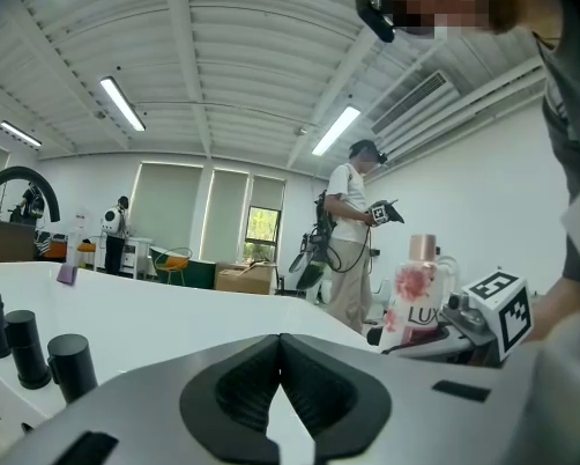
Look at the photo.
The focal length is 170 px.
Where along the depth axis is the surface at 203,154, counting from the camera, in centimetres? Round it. About 313 centimetres.
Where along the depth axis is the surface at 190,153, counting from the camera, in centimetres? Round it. About 304 centimetres.
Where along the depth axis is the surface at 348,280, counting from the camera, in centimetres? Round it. About 101 centimetres.
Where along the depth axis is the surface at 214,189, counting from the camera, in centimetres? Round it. About 342 centimetres.
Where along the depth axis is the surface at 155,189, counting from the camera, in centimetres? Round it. About 305 centimetres.
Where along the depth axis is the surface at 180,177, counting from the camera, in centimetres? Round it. About 322 centimetres.
